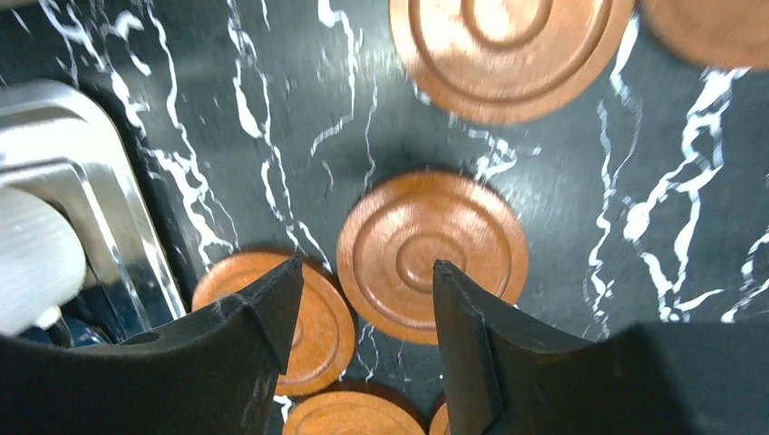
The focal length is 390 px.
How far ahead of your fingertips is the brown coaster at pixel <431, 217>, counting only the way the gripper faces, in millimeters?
Approx. 59 mm.
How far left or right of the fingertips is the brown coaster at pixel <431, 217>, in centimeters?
3.4 cm right or so.
